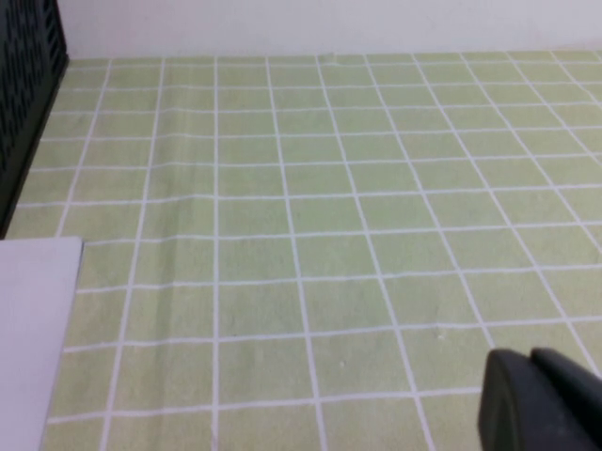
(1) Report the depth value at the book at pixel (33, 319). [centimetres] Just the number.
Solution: 29.9
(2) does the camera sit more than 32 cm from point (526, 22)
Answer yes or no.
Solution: yes
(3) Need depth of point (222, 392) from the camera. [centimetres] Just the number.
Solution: 27.4
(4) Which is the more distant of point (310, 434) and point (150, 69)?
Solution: point (150, 69)
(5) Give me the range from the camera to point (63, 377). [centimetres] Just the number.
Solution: 27.6
